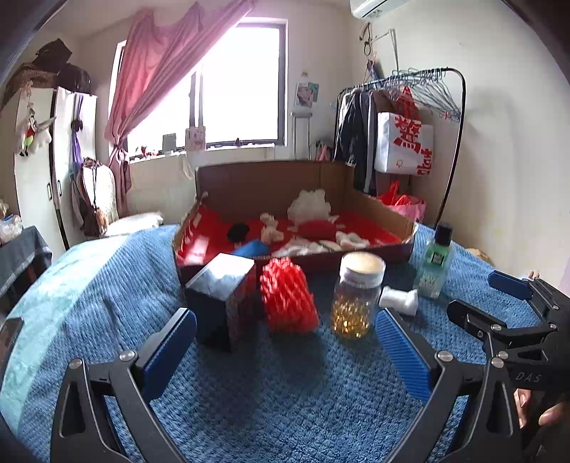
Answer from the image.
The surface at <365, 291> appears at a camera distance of 17.7 centimetres.
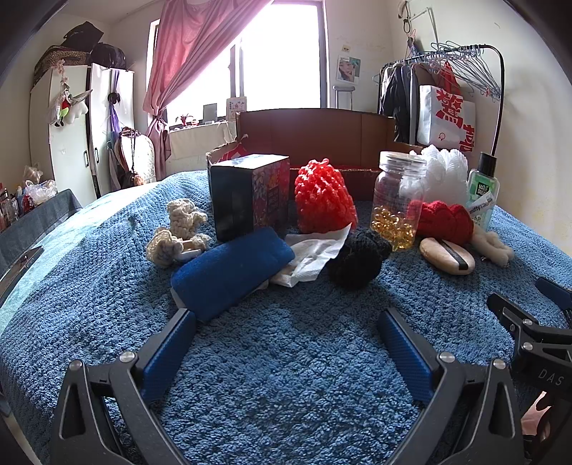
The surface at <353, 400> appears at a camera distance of 6.8 centimetres.
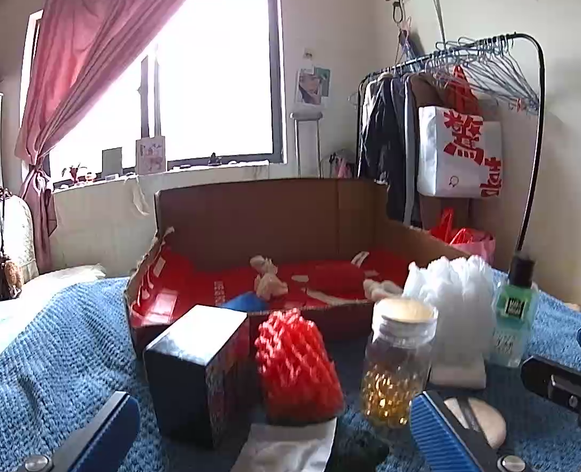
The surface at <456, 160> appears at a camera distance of 102.4 centimetres.
